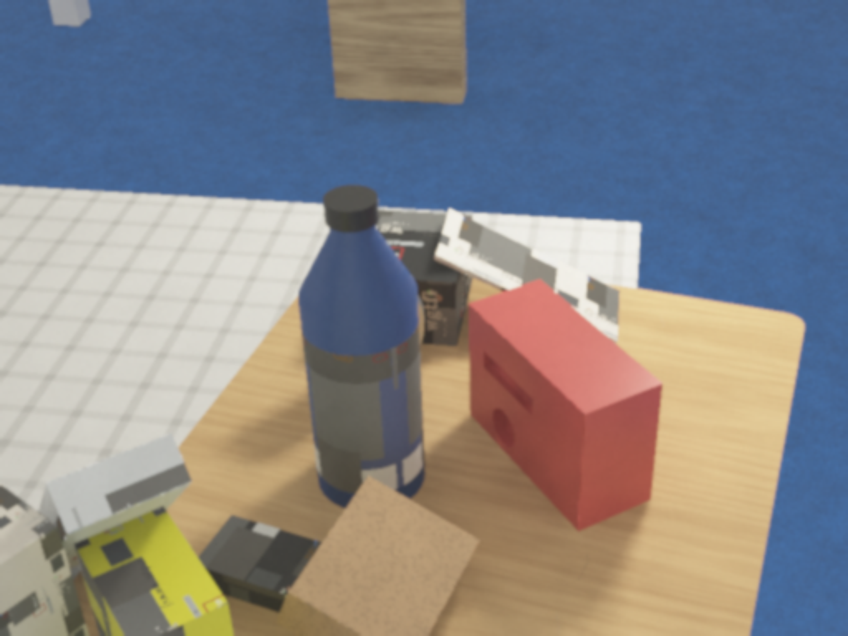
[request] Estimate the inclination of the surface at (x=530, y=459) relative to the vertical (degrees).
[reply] 0 degrees
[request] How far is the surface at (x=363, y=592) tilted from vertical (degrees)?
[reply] 69 degrees
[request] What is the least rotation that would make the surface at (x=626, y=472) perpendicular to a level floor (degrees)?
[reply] 0 degrees
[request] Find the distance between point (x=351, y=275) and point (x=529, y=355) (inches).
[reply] 5.0in
